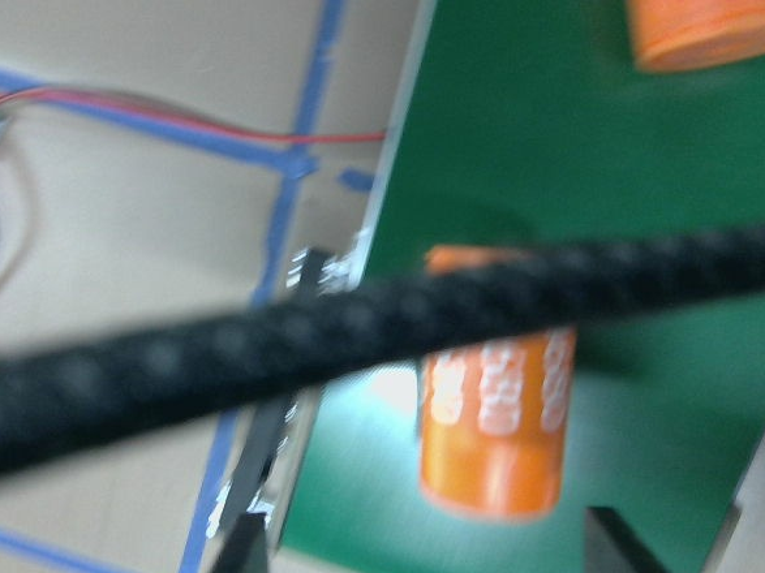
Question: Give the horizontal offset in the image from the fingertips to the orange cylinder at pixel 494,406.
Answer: Taken left-right from the claw, the orange cylinder at pixel 494,406 is located 2.4 cm right.

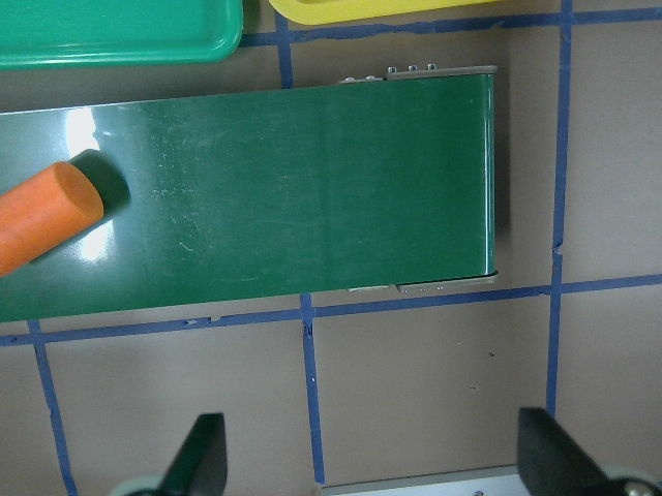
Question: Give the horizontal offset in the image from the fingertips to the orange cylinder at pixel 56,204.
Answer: Taken left-right from the claw, the orange cylinder at pixel 56,204 is located 19.9 cm left.

